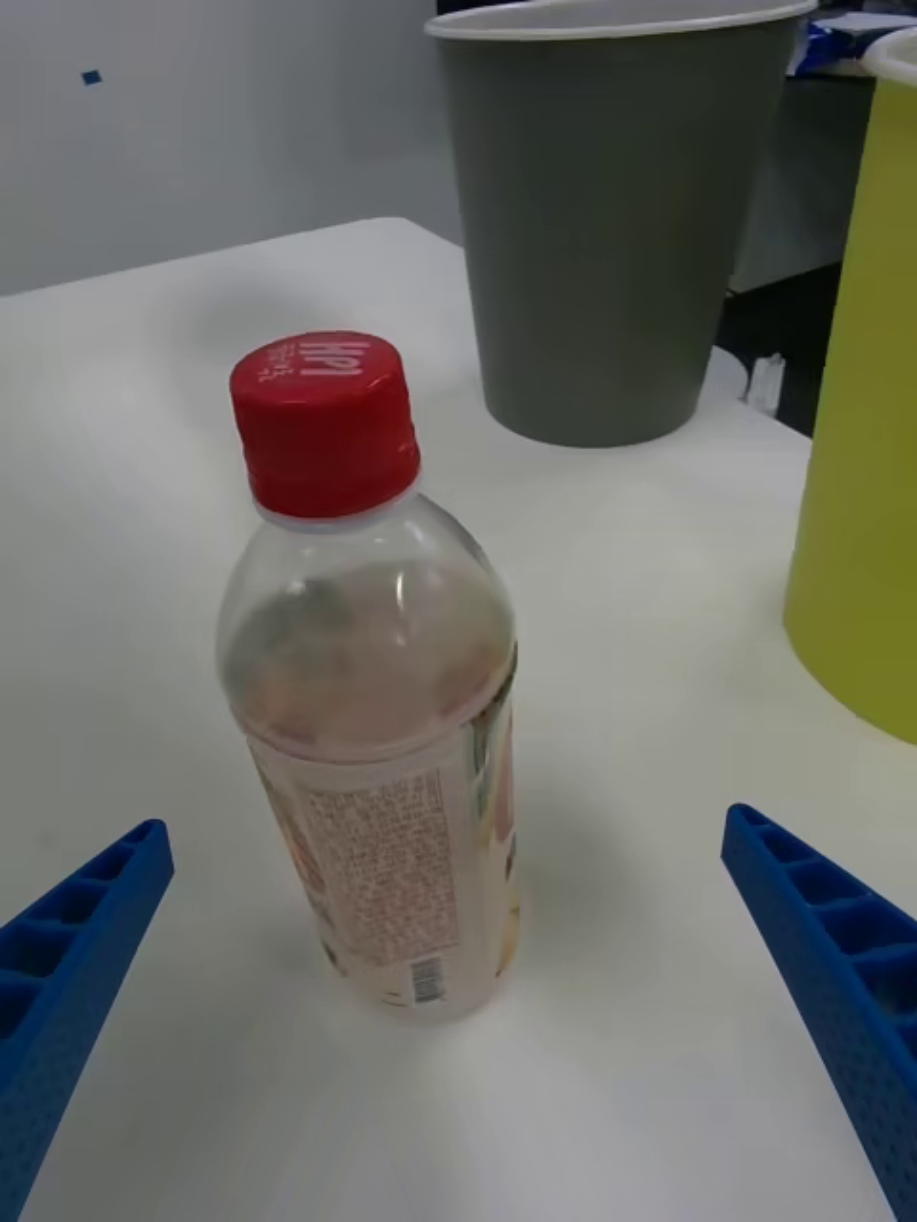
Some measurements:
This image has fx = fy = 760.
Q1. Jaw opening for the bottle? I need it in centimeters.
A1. 6.3

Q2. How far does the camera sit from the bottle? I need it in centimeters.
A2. 14.5

